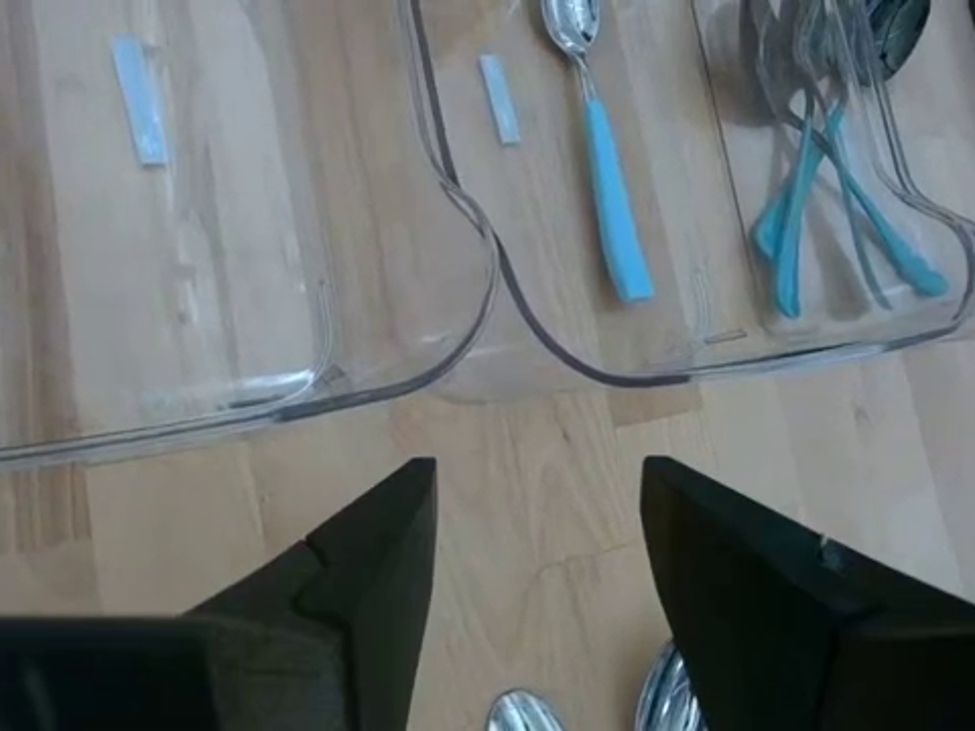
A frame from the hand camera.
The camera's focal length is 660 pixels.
- How much do the fingers need to go left or right to get in line with the light-blue handle seen at 622,250?
- 2.0 in to the right.
- How much do the fingers need to go left or right to get in line with the spoon seen at 573,39?
- 1.3 in to the right.
- Please tell me the depth of the light-blue handle seen at 622,250 as seen from the camera.
- 11.0 in.
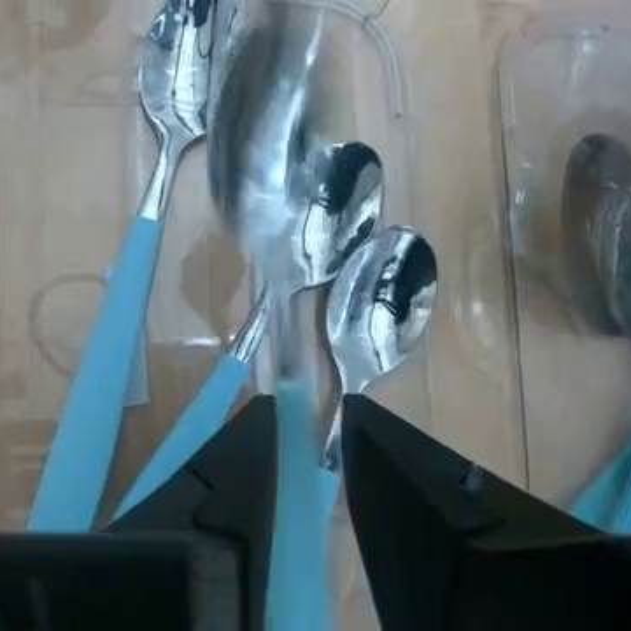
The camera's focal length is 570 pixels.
- How much do the fingers need to go left or right to get in line with the silver spoon seen at 181,37?
- 1.2 in to the left.
- How much do the fingers need to go left or right to get in line with the light-blue handle seen at 79,458?
- 2.1 in to the left.
- Please tell me the depth of the light-blue handle seen at 79,458 as seen from the camera.
- 5.6 in.
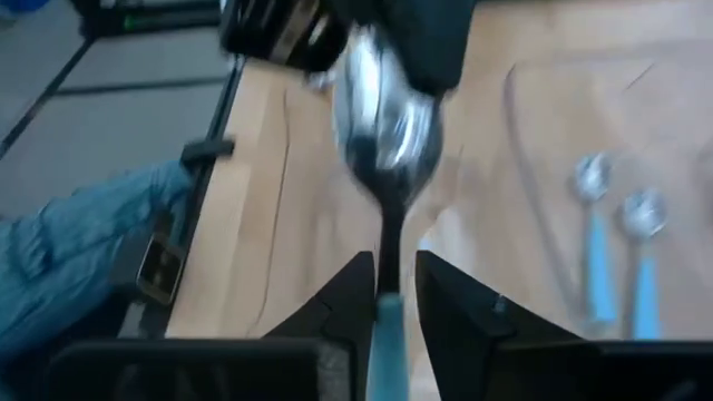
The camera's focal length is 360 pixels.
- How much do the fingers need to go left or right to get in line with the blue handle seen at 647,326?
- 7.4 in to the right.
- How much do the fingers need to go left or right to get in line with the light-blue handle seen at 603,304?
- 6.5 in to the right.
- Please tell me the depth of the spoon seen at 593,172 as seen from the camera.
- 12.5 in.
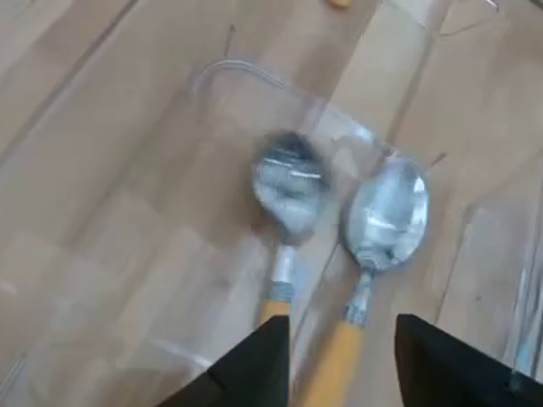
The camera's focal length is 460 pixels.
- How much do the fingers need to go left or right to get in line with the silver spoon seen at 386,217?
- 1.3 in to the right.
- Please tell me the depth of the silver spoon seen at 386,217 as seen from the camera.
- 9.1 in.
